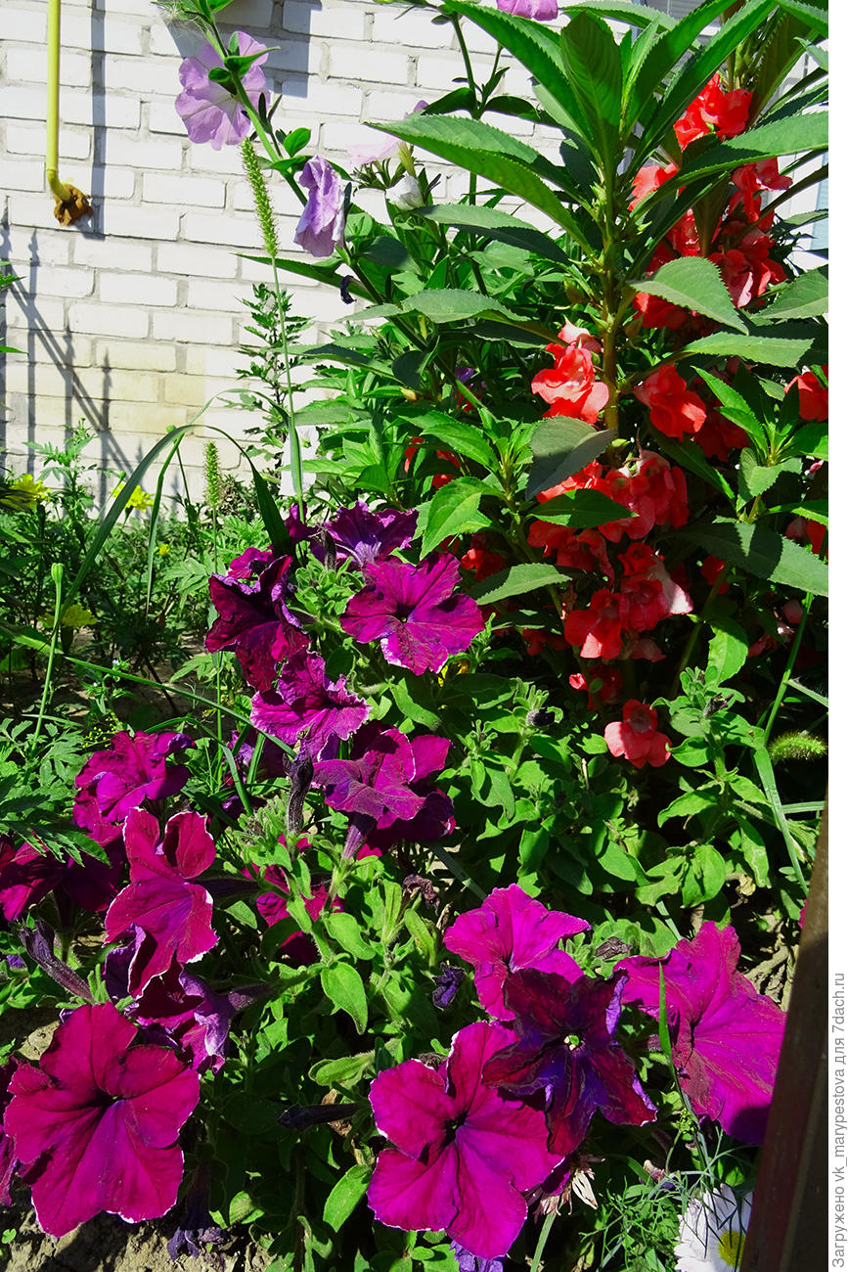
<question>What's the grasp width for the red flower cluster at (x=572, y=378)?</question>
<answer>about 4.1 centimeters</answer>
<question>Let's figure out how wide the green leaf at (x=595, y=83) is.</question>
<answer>about 2.5 centimeters</answer>
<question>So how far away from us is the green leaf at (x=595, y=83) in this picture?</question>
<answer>about 58.6 centimeters</answer>
